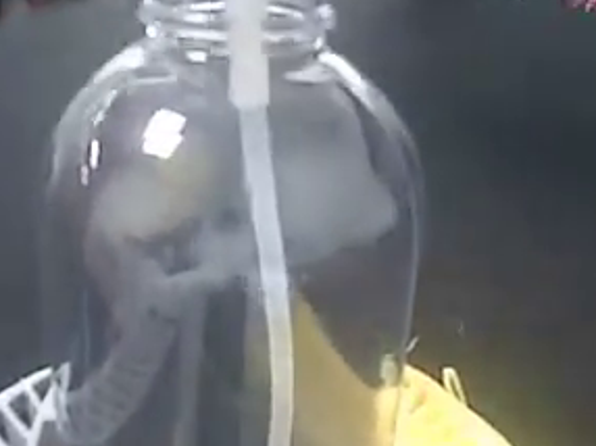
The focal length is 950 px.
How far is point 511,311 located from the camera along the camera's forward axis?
0.24 m

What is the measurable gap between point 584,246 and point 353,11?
0.20 meters

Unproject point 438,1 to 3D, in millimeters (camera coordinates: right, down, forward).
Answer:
(64, -103, 447)

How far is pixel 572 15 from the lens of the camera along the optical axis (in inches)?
16.89

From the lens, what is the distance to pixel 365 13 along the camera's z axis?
1.415 ft

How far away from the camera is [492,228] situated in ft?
0.90

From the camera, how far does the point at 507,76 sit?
36.9 centimetres

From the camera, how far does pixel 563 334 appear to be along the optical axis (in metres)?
0.23

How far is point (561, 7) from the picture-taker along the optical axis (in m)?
0.44

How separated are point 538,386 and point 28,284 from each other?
12.7cm

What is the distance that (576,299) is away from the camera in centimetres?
24.6

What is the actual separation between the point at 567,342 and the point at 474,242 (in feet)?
0.15

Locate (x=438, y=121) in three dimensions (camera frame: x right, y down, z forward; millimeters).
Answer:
(48, -35, 334)

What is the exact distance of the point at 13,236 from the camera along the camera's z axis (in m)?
0.26

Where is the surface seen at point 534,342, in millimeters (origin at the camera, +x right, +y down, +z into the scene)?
(55, 28, 230)
